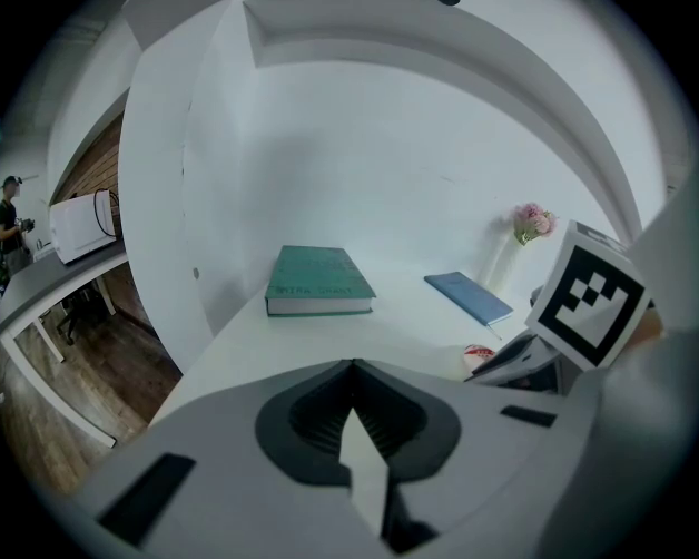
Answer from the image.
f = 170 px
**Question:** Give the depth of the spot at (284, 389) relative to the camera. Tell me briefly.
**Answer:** 6.6 cm or so.

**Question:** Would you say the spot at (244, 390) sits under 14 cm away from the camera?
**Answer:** yes

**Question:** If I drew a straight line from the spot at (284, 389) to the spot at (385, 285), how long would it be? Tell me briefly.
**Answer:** Looks like 32.6 cm.

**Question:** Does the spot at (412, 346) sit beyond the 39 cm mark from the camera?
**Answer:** no

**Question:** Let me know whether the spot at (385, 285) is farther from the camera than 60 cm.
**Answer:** no

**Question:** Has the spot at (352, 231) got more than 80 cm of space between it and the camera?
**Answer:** no

